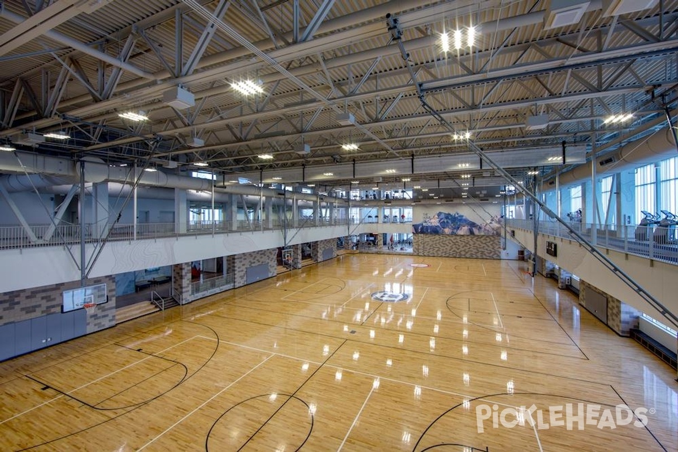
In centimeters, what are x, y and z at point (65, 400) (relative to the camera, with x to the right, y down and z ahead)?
(-791, 505, 820)

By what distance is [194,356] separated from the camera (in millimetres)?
10773

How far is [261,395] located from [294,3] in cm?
961

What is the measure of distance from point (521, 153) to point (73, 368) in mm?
19935

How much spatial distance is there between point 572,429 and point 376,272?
818 inches

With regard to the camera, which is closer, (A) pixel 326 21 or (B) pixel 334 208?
(A) pixel 326 21

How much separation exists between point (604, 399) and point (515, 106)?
8803 mm

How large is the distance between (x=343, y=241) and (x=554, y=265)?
28442 millimetres

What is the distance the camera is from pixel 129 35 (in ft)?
20.4

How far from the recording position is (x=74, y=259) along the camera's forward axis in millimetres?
11148

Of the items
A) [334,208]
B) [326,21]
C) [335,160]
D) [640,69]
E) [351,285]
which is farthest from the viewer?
[334,208]

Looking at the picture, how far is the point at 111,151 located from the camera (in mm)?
14383

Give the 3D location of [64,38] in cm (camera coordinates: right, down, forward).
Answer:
(-504, -344, 520)

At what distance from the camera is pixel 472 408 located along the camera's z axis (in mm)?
7734

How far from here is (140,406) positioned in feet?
25.7

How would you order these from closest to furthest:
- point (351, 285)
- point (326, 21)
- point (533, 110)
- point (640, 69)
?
point (326, 21) → point (640, 69) → point (533, 110) → point (351, 285)

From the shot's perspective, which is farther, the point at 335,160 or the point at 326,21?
the point at 335,160

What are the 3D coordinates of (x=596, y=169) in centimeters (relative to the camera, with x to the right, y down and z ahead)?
(1166, -257, 1280)

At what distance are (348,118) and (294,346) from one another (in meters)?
8.99

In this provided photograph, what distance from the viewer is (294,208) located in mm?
25953

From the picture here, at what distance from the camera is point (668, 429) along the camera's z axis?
7.01 m

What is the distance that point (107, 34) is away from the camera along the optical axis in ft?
21.3

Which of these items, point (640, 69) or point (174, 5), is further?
point (640, 69)
